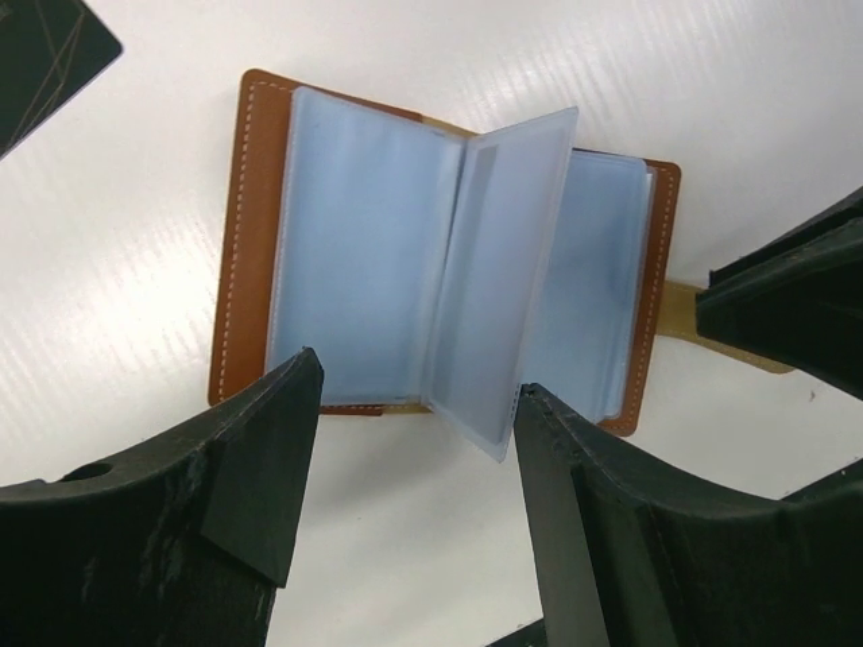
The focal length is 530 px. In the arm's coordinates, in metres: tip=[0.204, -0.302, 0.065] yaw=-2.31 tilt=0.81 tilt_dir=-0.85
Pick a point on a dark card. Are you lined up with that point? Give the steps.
Dark card: at (55, 46)
Where the gripper would land, going straight down: (405, 375)
Offset right in the image: about -0.117 m
Offset up in the image: about 0.113 m
Image right, in the arm's axes = (cos(yaw), sin(yaw)) = (cos(-2.31), sin(-2.31)) = (-0.674, -0.739)
Image up, in the arm's axes = (-sin(yaw), cos(yaw)) = (0.739, -0.674)
Move = offset right * image right + offset up * image up = -0.117 * (-0.674, -0.739) + 0.113 * (0.739, -0.674) = (0.162, 0.010) m
Target = tip + move = (0.204, -0.302) + (0.162, 0.010) = (0.366, -0.292) m
Length of the move = sqrt(0.162^2 + 0.010^2) = 0.162 m
Lined up (within 0.02 m)? 0.162 >= 0.02, so no
